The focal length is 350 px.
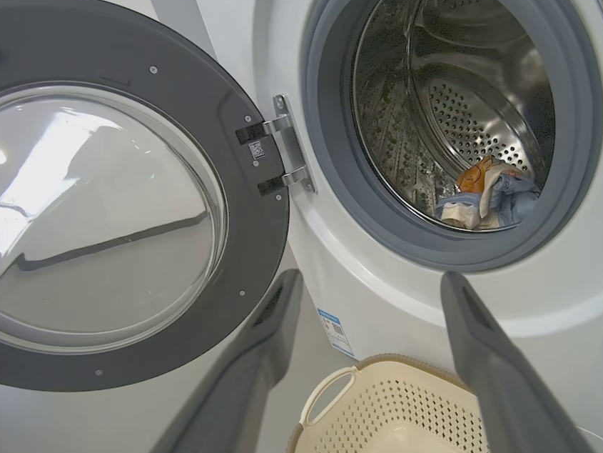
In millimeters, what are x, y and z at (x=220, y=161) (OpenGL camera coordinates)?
(-93, 77, -434)

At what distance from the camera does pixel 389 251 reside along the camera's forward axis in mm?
449

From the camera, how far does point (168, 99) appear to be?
398 millimetres

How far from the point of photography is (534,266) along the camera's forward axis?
29.9 centimetres

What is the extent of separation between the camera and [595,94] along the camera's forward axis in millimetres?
202

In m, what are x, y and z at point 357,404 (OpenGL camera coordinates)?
(0.083, -0.260, -0.502)

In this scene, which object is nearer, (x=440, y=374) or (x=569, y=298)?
(x=569, y=298)

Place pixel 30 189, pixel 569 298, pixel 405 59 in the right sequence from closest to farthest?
pixel 569 298 → pixel 30 189 → pixel 405 59

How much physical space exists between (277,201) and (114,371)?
293 millimetres

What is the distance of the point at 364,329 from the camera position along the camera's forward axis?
568 mm

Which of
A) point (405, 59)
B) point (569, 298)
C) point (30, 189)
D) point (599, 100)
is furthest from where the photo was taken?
point (405, 59)

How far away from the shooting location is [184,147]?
1.361ft

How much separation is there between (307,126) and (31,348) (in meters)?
0.399

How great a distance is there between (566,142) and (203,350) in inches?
19.32

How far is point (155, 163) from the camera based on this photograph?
41.0 centimetres

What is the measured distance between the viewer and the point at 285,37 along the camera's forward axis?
1.291ft

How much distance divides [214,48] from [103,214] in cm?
24.5

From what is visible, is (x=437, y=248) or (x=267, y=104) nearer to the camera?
(x=437, y=248)

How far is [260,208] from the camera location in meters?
0.476

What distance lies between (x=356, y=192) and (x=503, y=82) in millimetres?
326

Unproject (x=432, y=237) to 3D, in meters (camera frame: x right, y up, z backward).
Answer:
(0.165, -0.015, -0.420)

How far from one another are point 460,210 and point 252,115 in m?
0.283

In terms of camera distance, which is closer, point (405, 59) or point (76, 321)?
point (76, 321)
